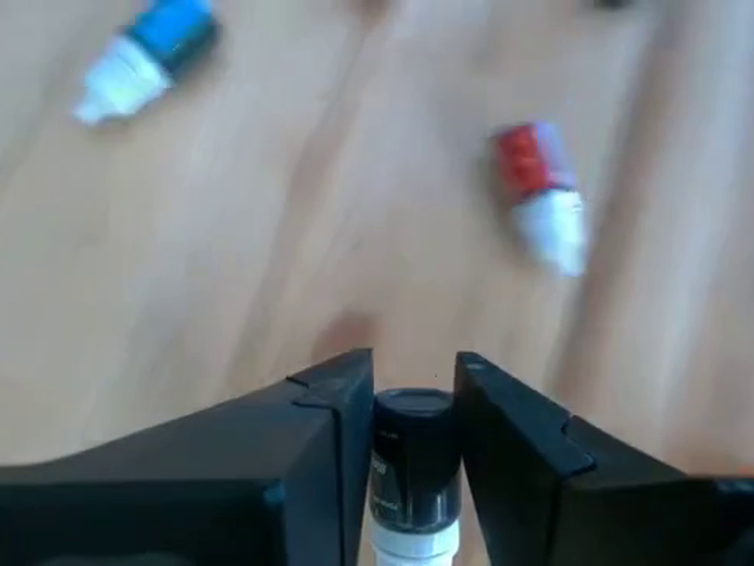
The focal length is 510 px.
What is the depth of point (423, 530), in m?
0.09
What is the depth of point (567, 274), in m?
0.17
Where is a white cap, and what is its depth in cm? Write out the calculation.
Position in the image: (129, 80)
Endpoints: (83, 122), (150, 55)
Span in the image = √((150 − 83)² + (122 − 55)²) = 95 px
Physical span ≈ 2.7 cm
Depth = focal length × physical span ÷ span in the image = 510 × 2.7 ÷ 95 = 14.5 cm
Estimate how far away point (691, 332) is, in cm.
17.5
